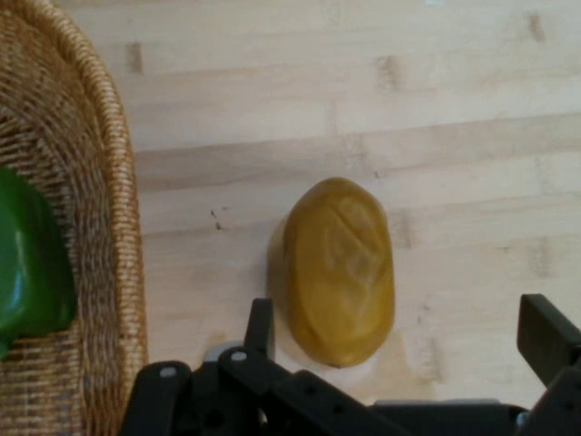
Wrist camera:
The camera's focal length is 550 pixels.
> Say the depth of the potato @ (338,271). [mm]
~247 mm
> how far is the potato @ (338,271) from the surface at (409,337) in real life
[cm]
~7 cm
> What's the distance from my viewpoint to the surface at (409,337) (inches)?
~12 in
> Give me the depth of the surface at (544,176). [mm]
~321 mm
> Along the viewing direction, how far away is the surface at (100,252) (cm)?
~29 cm
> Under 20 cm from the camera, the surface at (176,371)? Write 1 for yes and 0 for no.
1
